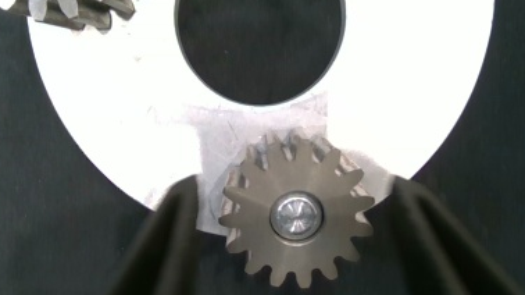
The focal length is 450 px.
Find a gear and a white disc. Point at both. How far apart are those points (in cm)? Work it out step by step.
Gear: at (296, 202), depth ≈ 12.1 cm
White disc: at (157, 130), depth ≈ 13.8 cm
Offset in the image plane ≈ 4.7 cm
Depth offset = 13.8 − 12.1 = 1.7 cm
Distance = √(offset in the image plane² + depth offset²) = √(4.7² + 1.7²) = 5.0 cm
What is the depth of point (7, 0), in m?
0.10
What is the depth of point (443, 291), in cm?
8.7
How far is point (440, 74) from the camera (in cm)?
13.6
